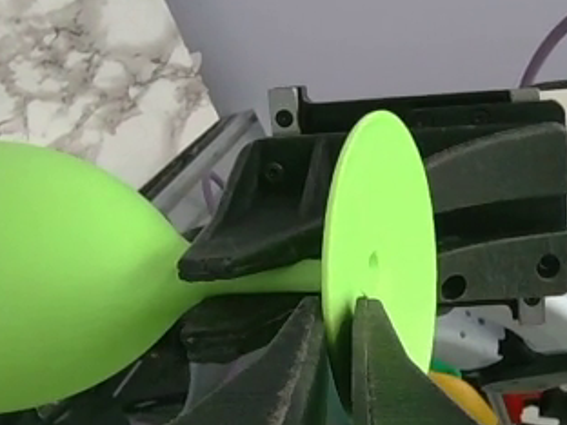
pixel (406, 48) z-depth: 68.9 centimetres.
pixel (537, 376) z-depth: 53.0 centimetres.
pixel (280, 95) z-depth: 23.7 centimetres.
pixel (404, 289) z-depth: 17.4 centimetres.
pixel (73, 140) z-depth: 55.9 centimetres.
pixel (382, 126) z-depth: 16.0 centimetres.
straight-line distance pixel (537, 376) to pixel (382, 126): 43.4 centimetres.
